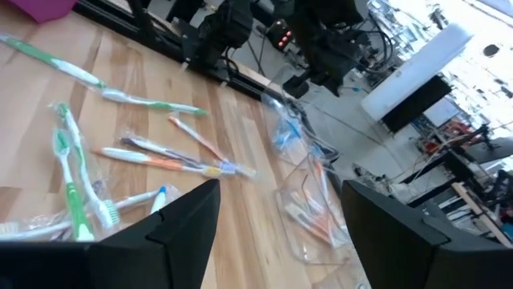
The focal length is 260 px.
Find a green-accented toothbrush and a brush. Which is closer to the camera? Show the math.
Green-accented toothbrush: pixel (82, 233), depth ≈ 23.2 cm
Brush: pixel (113, 95), depth ≈ 39.0 cm
Depths: 23.2 < 39.0
Closer: green-accented toothbrush
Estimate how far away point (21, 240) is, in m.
0.215
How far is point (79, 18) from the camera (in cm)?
46.8
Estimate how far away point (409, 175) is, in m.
3.659
